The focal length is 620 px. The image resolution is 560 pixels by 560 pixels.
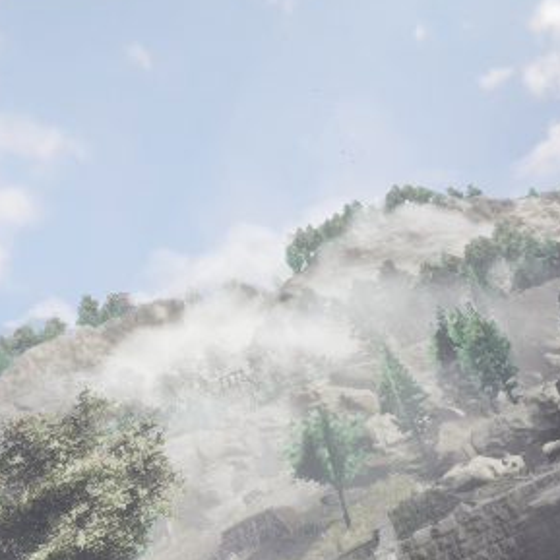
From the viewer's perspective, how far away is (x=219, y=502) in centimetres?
8379

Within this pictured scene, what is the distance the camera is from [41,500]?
2580 centimetres

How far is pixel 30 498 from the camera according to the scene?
2405 centimetres

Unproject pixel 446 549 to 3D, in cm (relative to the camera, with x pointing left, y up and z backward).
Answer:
(-571, -883, -2141)

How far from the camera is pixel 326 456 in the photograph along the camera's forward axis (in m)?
51.6

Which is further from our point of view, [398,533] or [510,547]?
[398,533]

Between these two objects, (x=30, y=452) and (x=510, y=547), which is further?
(x=30, y=452)

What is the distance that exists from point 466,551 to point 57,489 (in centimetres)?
1526

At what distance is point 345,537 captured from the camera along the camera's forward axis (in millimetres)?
46960

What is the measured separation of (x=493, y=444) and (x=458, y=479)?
5.84 meters

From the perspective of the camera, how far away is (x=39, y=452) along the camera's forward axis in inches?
1141

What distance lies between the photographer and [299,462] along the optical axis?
51245mm

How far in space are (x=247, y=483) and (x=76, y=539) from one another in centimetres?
6243

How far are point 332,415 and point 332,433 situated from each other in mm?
3784

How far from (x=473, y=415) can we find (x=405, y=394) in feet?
23.9

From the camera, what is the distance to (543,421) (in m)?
47.3

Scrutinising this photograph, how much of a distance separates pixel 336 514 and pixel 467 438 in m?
12.8

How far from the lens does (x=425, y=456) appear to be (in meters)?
59.1

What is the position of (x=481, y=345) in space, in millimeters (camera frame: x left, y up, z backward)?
(-19087, -6054, -57075)

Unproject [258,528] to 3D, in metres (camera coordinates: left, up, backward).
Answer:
(1.36, -23.36, -63.95)
